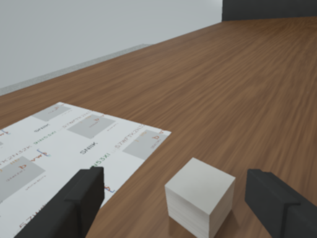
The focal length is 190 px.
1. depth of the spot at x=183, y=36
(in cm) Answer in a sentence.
The estimated depth of the spot at x=183, y=36 from the camera is 104.6 cm.
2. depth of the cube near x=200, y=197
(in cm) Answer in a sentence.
The estimated depth of the cube near x=200, y=197 from the camera is 14.2 cm.
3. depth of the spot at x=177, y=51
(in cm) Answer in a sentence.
The estimated depth of the spot at x=177, y=51 from the camera is 76.1 cm.
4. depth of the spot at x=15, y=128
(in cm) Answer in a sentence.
The estimated depth of the spot at x=15, y=128 from the camera is 35.7 cm.
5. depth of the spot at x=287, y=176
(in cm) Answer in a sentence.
The estimated depth of the spot at x=287, y=176 from the camera is 19.8 cm.
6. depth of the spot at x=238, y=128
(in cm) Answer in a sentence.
The estimated depth of the spot at x=238, y=128 from the camera is 28.0 cm.
